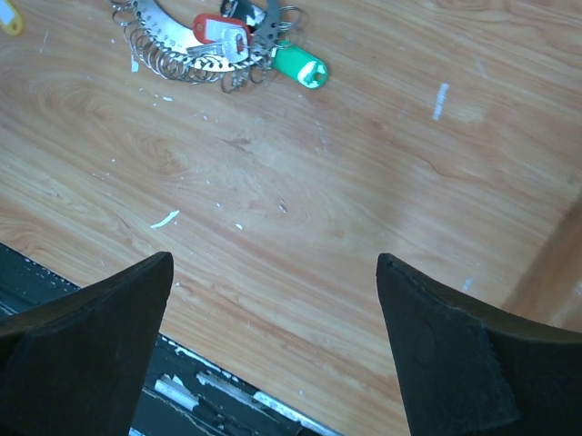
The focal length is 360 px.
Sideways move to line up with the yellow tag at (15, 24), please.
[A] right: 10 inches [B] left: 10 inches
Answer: B
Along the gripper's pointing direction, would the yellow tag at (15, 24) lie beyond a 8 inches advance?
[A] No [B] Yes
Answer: B
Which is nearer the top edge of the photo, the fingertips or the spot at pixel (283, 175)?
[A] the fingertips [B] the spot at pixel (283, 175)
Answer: B
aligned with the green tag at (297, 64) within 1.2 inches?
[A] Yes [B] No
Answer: A
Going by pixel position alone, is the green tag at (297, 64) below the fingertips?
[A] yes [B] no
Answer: B
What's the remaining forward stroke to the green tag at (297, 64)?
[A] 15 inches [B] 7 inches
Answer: B
